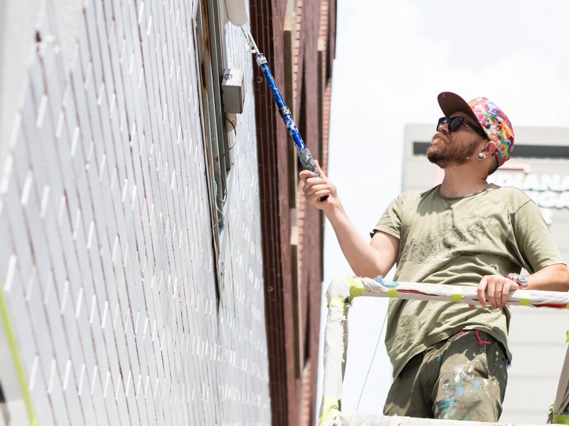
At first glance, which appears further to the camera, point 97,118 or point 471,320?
point 471,320

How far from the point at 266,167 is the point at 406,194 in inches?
195

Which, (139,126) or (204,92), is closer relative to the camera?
(139,126)

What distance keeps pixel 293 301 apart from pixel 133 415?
8.99 metres

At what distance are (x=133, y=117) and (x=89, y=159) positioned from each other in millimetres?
703

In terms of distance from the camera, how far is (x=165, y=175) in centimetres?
484

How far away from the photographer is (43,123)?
290 centimetres

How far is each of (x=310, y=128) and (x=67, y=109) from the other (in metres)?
13.4

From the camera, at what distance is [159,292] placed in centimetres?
477

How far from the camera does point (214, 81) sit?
6.48 m

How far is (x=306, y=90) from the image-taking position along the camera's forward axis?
15585 mm

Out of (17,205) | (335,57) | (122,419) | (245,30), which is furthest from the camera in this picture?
(335,57)

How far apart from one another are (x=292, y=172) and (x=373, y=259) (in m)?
7.79

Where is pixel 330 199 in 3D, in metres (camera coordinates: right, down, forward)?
(0.22, -0.07, 4.73)

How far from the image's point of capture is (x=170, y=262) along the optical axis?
5.06m

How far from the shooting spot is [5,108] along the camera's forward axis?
2.56 metres

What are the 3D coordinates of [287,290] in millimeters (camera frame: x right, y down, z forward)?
(39, 980, 12332)

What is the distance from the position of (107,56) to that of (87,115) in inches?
13.7

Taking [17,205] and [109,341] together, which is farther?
[109,341]

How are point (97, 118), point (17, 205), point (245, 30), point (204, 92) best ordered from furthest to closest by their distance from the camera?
point (245, 30)
point (204, 92)
point (97, 118)
point (17, 205)

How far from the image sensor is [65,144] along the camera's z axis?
3.14 metres

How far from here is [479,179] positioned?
501cm

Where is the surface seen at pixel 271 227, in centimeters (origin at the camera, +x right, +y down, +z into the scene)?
(-15, 16, 1078)
